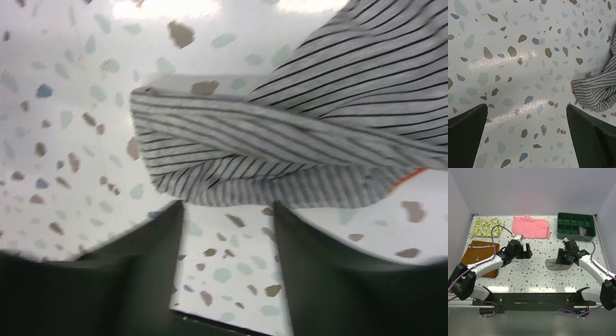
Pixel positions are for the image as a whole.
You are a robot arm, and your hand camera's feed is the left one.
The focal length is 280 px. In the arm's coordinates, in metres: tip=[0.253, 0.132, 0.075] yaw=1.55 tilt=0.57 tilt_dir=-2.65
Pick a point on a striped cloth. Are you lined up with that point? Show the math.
Striped cloth: at (280, 140)
Spot straight below the gripper: (244, 180)
Offset right in the image ~ 0.023 m
Offset up in the image ~ 0.034 m
Image right, in the arm's axes = (cos(yaw), sin(yaw)) = (cos(1.55), sin(1.55)) = (0.021, 1.000)
Image up, in the arm's axes = (-sin(yaw), cos(yaw)) = (-1.000, 0.021)
Move = offset right * image right + offset up * image up = 0.023 * (0.021, 1.000) + 0.034 * (-1.000, 0.021) = (-0.034, 0.024) m
Goal = tip + move = (0.253, 0.132) + (-0.034, 0.024) = (0.219, 0.156) m
Length of the move = sqrt((-0.034)**2 + 0.024**2) = 0.042 m
Lined up (within 0.02 m)? 0.042 >= 0.02, so no
